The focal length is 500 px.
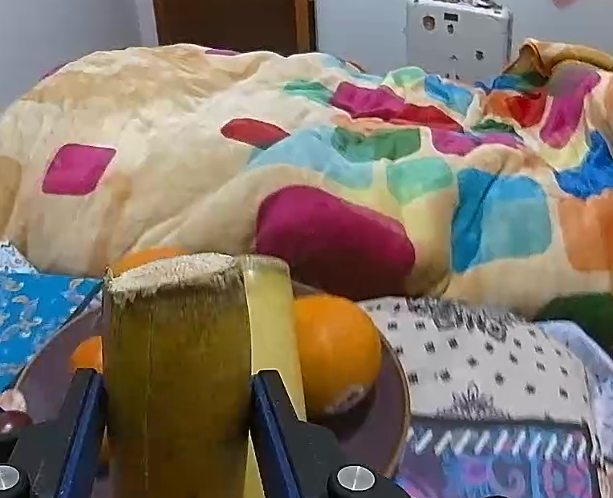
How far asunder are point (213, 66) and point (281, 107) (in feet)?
0.820

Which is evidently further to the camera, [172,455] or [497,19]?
[497,19]

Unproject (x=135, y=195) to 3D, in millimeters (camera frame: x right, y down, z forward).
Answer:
(-189, -61, 529)

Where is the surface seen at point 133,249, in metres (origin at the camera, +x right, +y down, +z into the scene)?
(-0.179, 0.000, 0.494)

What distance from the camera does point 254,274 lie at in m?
0.197

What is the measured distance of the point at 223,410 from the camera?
102 mm

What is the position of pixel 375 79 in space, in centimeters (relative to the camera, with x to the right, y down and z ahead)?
(16.0, -35.2, 100.9)

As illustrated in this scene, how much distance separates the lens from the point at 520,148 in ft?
2.014

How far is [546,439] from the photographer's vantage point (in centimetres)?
22.3

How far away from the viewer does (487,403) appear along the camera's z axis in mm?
246

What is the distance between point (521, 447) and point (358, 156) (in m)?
0.459

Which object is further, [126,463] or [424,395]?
[424,395]

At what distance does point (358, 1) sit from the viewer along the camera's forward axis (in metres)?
1.821

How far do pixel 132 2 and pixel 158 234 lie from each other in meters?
2.469

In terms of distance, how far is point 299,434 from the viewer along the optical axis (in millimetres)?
91

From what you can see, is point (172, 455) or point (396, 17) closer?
point (172, 455)

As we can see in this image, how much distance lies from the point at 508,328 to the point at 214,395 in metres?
0.241

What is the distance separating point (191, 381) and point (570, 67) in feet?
2.984

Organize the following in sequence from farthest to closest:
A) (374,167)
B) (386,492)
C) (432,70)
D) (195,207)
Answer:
(432,70)
(374,167)
(195,207)
(386,492)

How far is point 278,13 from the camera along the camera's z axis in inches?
94.83

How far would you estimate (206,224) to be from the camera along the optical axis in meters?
0.478

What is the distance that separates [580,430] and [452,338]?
0.095 metres

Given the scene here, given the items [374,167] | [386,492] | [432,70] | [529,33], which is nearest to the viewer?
[386,492]
